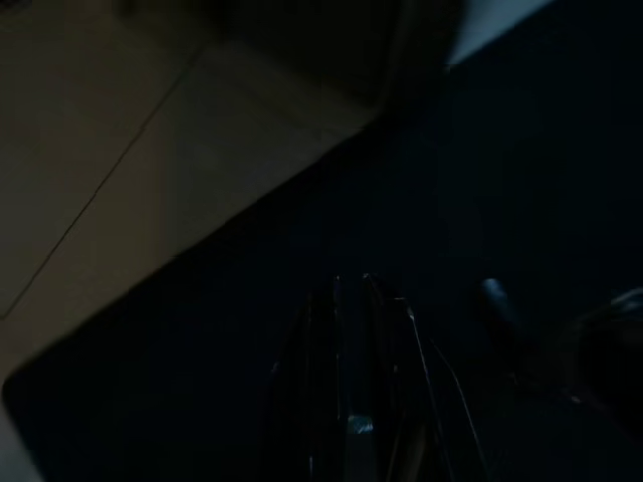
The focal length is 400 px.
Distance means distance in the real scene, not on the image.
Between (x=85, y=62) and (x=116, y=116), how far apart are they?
132mm

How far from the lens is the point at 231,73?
0.785 metres

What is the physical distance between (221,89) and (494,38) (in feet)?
1.737

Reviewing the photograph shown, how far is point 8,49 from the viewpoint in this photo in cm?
80.6

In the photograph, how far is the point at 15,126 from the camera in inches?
31.25

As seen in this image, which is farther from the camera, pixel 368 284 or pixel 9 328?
pixel 9 328

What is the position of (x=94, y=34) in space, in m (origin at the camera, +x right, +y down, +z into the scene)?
(-0.461, -0.413, 0.799)

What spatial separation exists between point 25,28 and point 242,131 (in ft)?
1.631

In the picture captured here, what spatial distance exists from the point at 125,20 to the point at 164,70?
0.136 meters

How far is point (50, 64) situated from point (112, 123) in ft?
0.595

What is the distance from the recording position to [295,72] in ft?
2.571

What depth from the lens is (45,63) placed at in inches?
31.45

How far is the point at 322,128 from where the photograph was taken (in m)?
0.774

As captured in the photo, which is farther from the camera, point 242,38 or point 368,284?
point 242,38

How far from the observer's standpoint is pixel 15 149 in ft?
2.595

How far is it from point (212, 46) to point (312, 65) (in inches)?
8.32

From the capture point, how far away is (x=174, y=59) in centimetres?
79.0

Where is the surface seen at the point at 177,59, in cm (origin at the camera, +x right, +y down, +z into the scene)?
(-29.0, -35.7, 79.0)

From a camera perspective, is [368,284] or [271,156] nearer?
[368,284]

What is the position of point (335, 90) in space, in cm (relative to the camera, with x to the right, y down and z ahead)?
(2.1, -28.6, 77.0)

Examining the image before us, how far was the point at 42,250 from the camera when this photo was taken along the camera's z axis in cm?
76.5
